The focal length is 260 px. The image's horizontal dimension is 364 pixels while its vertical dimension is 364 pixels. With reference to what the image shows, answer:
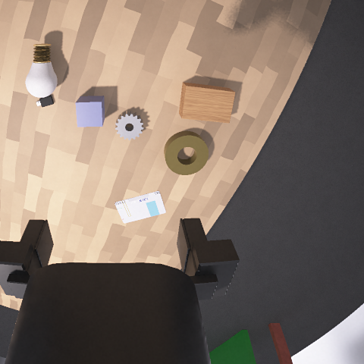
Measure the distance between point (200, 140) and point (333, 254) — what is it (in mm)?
2402

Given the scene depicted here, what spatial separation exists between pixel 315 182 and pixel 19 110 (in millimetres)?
1743

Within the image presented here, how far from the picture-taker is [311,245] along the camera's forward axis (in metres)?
2.01

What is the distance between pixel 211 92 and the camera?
362 millimetres

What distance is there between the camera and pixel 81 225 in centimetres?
48.7

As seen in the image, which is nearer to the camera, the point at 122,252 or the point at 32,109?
the point at 32,109

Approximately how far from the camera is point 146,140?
41.5 centimetres

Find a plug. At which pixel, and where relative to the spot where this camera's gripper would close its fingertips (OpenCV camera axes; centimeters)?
[45, 101], offset (-15.8, -15.6, 18.4)

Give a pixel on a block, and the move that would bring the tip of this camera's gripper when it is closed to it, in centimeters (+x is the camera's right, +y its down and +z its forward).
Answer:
(90, 111), offset (-8.1, -13.1, 17.8)

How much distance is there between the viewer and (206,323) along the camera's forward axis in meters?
2.46

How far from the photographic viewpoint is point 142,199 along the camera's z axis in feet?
1.56

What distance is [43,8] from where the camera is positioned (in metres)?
0.27

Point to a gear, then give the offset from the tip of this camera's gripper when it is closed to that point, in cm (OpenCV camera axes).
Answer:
(127, 129), offset (-4.0, -11.1, 22.6)

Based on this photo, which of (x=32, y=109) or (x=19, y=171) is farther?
(x=19, y=171)

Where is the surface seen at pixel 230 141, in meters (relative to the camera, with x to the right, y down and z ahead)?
(0.083, -0.068, 0.441)

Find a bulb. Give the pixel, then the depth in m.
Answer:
(41,72), 0.289 m

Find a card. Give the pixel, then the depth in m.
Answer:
(140,207), 0.483 m

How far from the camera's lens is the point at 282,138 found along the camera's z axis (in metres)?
1.41

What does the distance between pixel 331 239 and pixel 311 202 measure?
60.9 cm

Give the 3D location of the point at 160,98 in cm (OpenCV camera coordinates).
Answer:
(-3.0, -12.5, 38.2)

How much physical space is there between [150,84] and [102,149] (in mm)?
132
